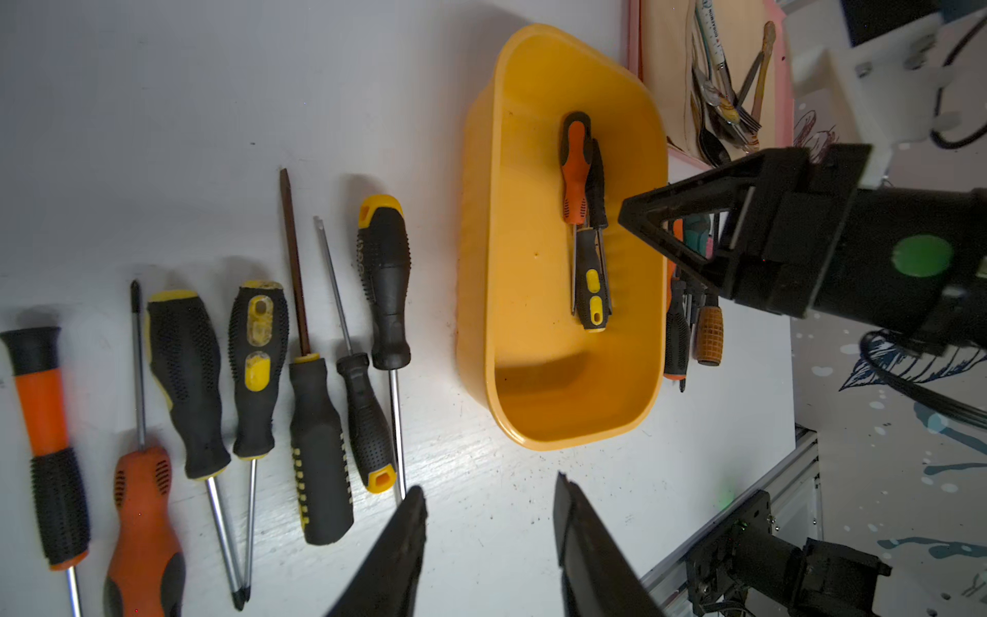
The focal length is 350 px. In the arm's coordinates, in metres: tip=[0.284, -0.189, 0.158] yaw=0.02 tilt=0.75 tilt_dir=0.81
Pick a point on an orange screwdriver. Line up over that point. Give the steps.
Orange screwdriver: at (145, 577)
Where the gripper would land: (372, 402)
Error right in the picture ≈ -0.094 m
Error up in the picture ≈ -0.057 m
Picture right, in the arm's axes = (cos(yaw), sin(yaw)) = (cos(0.02), sin(0.02)) = (1.000, 0.020)
Picture up, in the arm's axes = (-sin(yaw), cos(yaw)) = (-0.020, 1.000)
Move = error right × picture right + error up × picture up = -0.094 × (1.000, 0.020) + (-0.057) × (-0.020, 1.000) = (-0.093, -0.059) m
Target = tip + move = (0.284, -0.189) + (-0.093, -0.059) = (0.191, -0.248) m
Length of the move = √((-0.093)² + (-0.059)²) = 0.110 m
Lined up to begin with (within 0.02 m)? 0.110 ≥ 0.02, so no
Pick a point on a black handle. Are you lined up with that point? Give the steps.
Black handle: at (320, 470)
Where the gripper would land: (372, 402)
Error right in the picture ≈ -0.028 m
Error up in the picture ≈ -0.027 m
Picture right, in the arm's axes = (cos(yaw), sin(yaw)) = (cos(0.02), sin(0.02)) = (1.000, 0.020)
Picture up, in the arm's axes = (-sin(yaw), cos(yaw)) = (-0.020, 1.000)
Move = error right × picture right + error up × picture up = -0.028 × (1.000, 0.020) + (-0.027) × (-0.020, 1.000) = (-0.027, -0.028) m
Target = tip + move = (0.284, -0.189) + (-0.027, -0.028) = (0.257, -0.217) m
Length of the move = √((-0.027)² + (-0.028)²) = 0.039 m
Lined up (within 0.02 m)? 0.039 ≥ 0.02, so no
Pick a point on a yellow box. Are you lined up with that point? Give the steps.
Yellow box: at (567, 384)
Where the gripper would land: (372, 402)
Error right in the picture ≈ 0.165 m
Error up in the picture ≈ -0.009 m, after correcting for the viewing angle (in raw pixels, the point is above the landing spot)
Picture right, in the arm's axes = (cos(yaw), sin(yaw)) = (cos(0.02), sin(0.02)) = (1.000, 0.020)
Picture up, in the arm's axes = (-sin(yaw), cos(yaw)) = (-0.020, 1.000)
Move = error right × picture right + error up × picture up = 0.165 × (1.000, 0.020) + (-0.009) × (-0.020, 1.000) = (0.165, -0.006) m
Target = tip + move = (0.284, -0.189) + (0.165, -0.006) = (0.449, -0.195) m
Length of the move = √(0.165² + (-0.006)²) = 0.165 m
Lined up (within 0.02 m)? 0.165 ≥ 0.02, so no
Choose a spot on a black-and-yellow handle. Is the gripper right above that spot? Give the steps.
Black-and-yellow handle: at (183, 345)
Where the gripper would land: (372, 402)
Error right in the picture ≈ -0.082 m
Error up in the picture ≈ 0.036 m
Picture right, in the arm's axes = (cos(yaw), sin(yaw)) = (cos(0.02), sin(0.02)) = (1.000, 0.020)
Picture up, in the arm's axes = (-sin(yaw), cos(yaw)) = (-0.020, 1.000)
Move = error right × picture right + error up × picture up = -0.082 × (1.000, 0.020) + 0.036 × (-0.020, 1.000) = (-0.083, 0.034) m
Target = tip + move = (0.284, -0.189) + (-0.083, 0.034) = (0.201, -0.155) m
Length of the move = √((-0.083)² + 0.034²) = 0.090 m
Lined up (within 0.02 m)? 0.090 ≥ 0.02, so no
